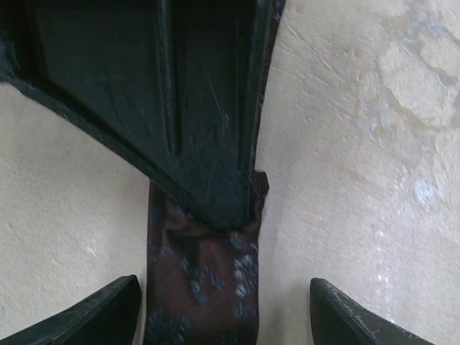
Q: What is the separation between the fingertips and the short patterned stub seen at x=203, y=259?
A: 1.5 cm
